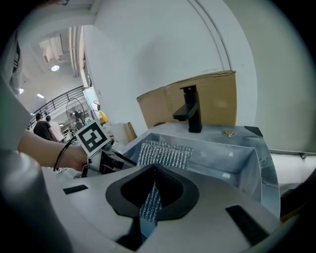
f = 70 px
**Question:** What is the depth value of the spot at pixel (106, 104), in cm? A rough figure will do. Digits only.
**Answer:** 115

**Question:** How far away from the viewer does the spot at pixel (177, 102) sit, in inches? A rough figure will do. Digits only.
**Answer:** 14

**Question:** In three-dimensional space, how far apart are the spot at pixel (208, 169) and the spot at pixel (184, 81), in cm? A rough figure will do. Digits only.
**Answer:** 38

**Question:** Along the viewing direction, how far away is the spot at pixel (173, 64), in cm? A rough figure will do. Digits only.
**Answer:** 30

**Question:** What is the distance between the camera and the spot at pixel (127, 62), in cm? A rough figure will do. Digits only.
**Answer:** 45

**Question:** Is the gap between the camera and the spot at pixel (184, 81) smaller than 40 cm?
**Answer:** yes

